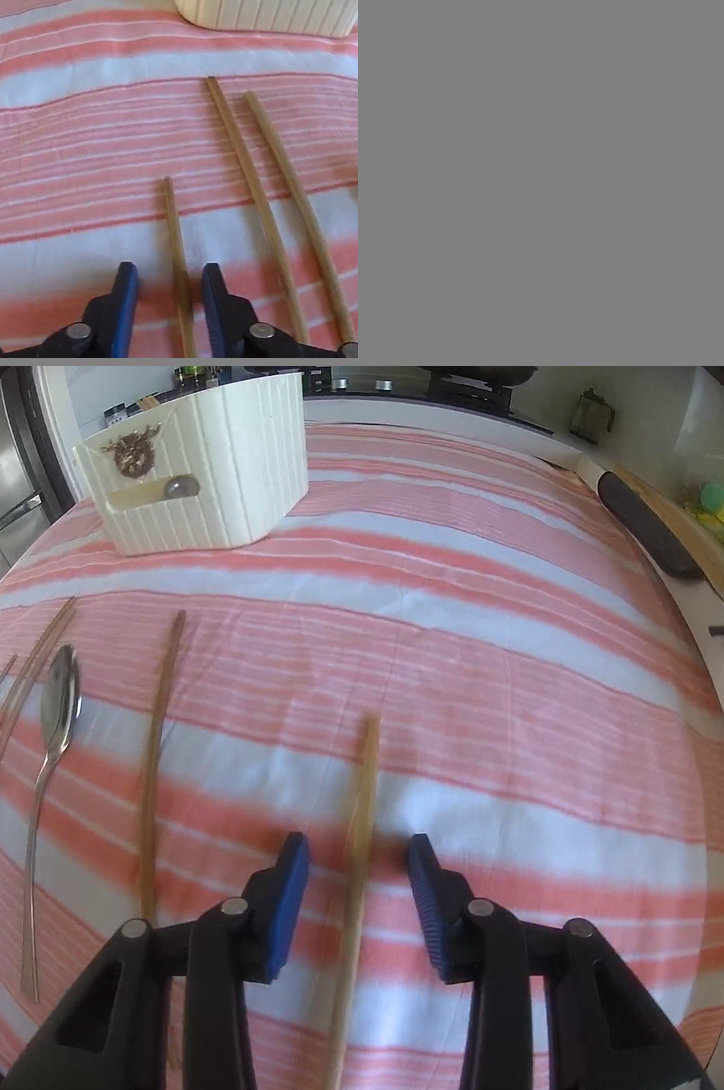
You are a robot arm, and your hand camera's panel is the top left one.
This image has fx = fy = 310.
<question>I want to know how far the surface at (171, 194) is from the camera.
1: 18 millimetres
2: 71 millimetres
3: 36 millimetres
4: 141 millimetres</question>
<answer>4</answer>
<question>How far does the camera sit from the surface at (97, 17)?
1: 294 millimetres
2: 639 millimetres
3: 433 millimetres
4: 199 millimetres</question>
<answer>4</answer>
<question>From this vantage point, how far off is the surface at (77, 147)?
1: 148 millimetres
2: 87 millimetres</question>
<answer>1</answer>
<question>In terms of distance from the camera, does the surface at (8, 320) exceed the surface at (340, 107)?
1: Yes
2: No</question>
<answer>2</answer>
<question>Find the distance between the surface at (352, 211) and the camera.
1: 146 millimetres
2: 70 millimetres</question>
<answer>1</answer>
